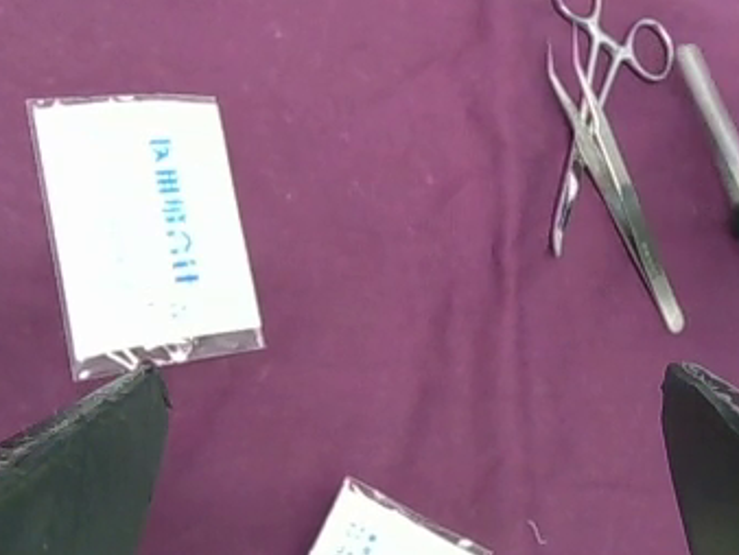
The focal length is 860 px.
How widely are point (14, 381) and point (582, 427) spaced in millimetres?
169

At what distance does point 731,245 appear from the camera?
33.2 centimetres

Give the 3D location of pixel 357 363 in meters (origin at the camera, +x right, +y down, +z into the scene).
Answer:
(-0.003, 0.024, 0.246)

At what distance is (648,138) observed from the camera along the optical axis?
1.061 ft

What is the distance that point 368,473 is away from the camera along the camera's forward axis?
9.45 inches

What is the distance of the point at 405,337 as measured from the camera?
254mm

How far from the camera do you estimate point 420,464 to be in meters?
0.25

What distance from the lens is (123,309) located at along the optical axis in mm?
220

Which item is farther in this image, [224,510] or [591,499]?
[591,499]

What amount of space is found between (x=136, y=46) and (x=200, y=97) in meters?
0.02

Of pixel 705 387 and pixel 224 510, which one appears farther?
pixel 224 510

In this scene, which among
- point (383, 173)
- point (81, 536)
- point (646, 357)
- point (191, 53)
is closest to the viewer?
point (81, 536)

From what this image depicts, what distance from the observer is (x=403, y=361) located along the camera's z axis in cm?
25.3

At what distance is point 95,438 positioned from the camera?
4.85 inches

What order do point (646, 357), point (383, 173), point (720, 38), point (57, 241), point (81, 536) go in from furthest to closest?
point (720, 38) → point (646, 357) → point (383, 173) → point (57, 241) → point (81, 536)

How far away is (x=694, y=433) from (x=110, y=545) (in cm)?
8.8

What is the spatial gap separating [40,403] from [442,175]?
13.4cm

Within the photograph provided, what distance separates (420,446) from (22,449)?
15.1cm

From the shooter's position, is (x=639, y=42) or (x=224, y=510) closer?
(x=224, y=510)

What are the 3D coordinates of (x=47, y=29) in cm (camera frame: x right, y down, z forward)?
(-8.3, -6.4, 22.7)

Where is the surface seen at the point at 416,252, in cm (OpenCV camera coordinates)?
(1.5, -0.8, 26.3)

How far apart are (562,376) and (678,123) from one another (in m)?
0.13

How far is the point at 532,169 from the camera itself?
29.1 cm
